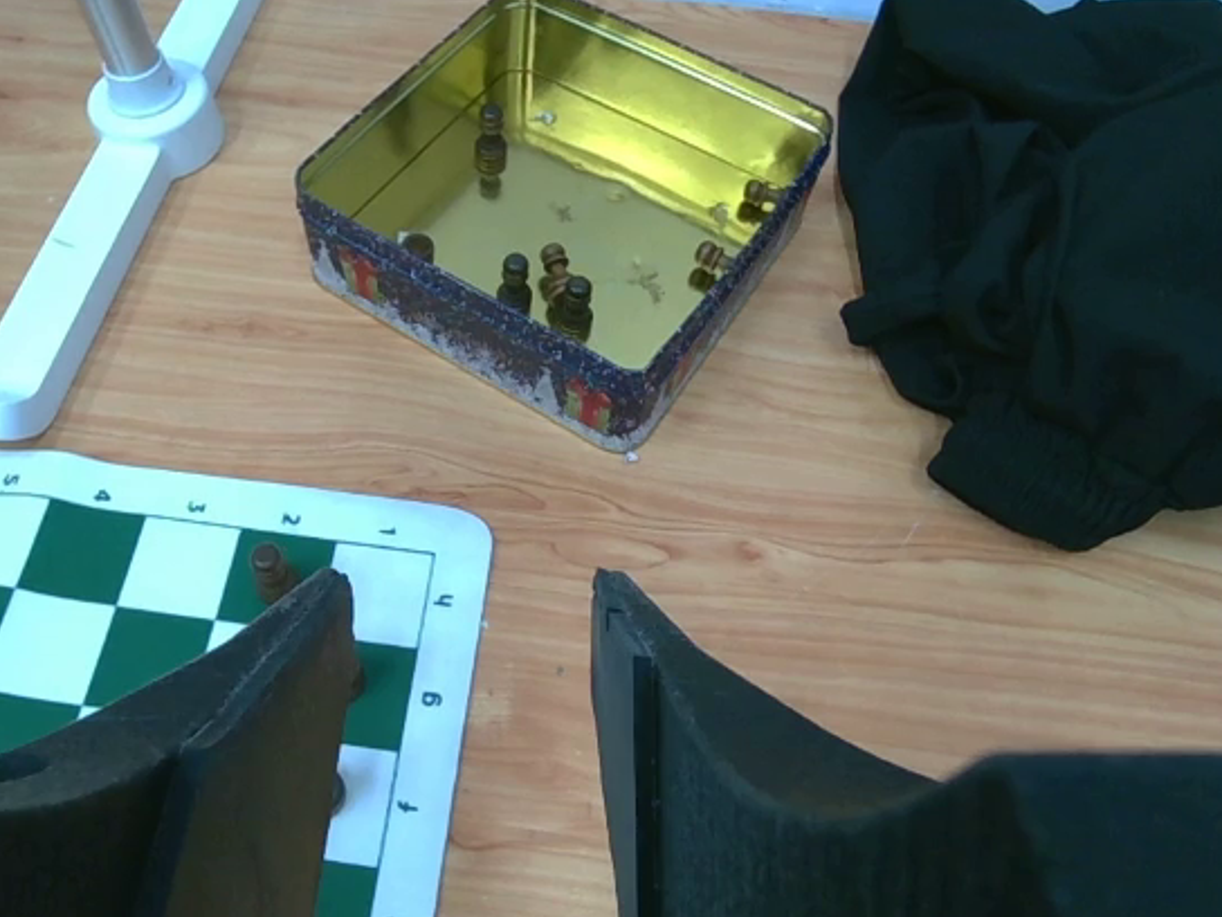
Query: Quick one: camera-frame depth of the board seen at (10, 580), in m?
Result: The depth is 0.353 m.
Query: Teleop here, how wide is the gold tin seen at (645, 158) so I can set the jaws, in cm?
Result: Maybe 17.9 cm.
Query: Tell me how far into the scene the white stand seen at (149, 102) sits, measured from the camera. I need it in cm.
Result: 43.4 cm from the camera.
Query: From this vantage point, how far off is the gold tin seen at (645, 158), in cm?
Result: Estimated at 46.8 cm.
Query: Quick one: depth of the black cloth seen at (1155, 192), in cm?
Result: The depth is 32.3 cm.
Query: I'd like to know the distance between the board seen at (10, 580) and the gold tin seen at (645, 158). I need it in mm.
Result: I get 335 mm.
